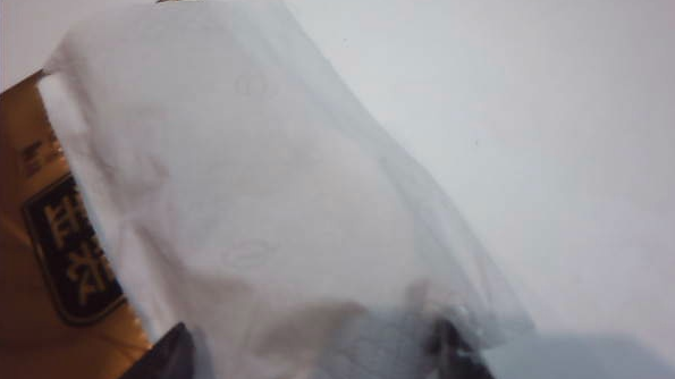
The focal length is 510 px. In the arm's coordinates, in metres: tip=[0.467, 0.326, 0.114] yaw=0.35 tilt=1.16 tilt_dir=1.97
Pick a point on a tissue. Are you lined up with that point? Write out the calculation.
Tissue: pixel (259, 199)
Going straight down, the gripper lands at: (322, 334)
Error right in the image ≈ -0.015 m
Error up in the image ≈ 0.028 m
Image right, in the arm's axes = (cos(yaw), sin(yaw)) = (cos(0.35), sin(0.35)) = (0.939, 0.343)
Image up, in the arm's axes = (-sin(yaw), cos(yaw)) = (-0.343, 0.939)
Move = error right × image right + error up × image up = -0.015 × (0.939, 0.343) + 0.028 × (-0.343, 0.939) = (-0.024, 0.021) m
Goal = tip + move = (0.467, 0.326) + (-0.024, 0.021) = (0.443, 0.347) m
Distance to move = √((-0.024)² + 0.021²) = 0.032 m
Lined up (within 0.02 m)? 0.032 ≥ 0.02, so no
